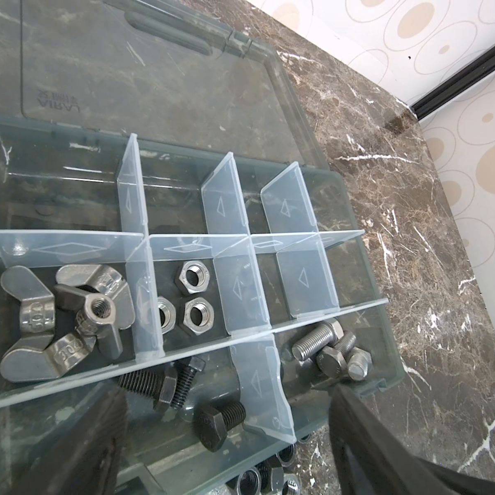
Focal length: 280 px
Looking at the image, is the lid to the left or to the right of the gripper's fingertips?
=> Left
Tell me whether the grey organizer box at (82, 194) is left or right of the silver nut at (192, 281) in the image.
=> Left
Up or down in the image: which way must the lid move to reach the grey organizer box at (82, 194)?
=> Down
